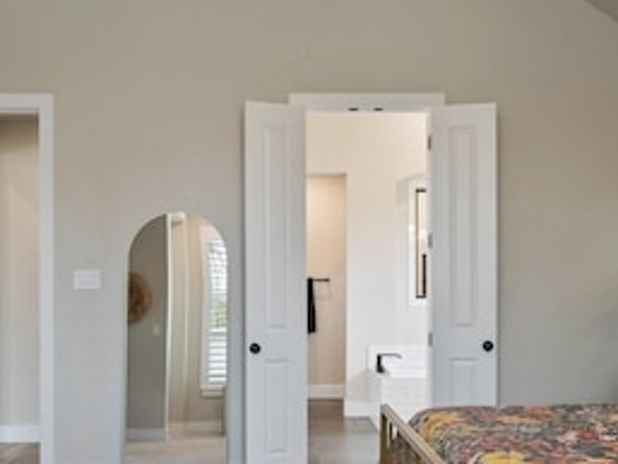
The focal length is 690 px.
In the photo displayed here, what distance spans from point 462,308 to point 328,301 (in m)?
3.05

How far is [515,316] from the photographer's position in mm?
4391

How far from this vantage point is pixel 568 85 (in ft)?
15.0

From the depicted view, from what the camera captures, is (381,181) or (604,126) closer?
(604,126)

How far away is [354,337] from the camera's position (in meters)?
6.61

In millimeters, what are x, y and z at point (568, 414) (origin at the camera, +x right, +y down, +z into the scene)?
(1107, 789, 2911)

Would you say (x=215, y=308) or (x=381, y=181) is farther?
(x=381, y=181)

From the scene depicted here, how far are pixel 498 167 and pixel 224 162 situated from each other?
1737mm

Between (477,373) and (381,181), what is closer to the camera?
(477,373)

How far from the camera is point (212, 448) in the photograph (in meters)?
4.31

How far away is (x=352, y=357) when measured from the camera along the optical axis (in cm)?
657

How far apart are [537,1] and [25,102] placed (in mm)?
3287

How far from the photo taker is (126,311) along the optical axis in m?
4.33

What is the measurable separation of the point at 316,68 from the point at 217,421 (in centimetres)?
235

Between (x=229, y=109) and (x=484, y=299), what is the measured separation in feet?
6.51

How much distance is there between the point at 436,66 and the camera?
15.0ft

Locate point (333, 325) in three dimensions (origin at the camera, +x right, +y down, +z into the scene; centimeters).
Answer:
(25, 100, 712)

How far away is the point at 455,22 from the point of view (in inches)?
181

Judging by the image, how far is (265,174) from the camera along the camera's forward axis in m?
4.30

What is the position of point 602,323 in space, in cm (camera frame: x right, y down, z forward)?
(187, 60, 442)

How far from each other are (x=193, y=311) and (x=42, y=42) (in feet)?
6.34
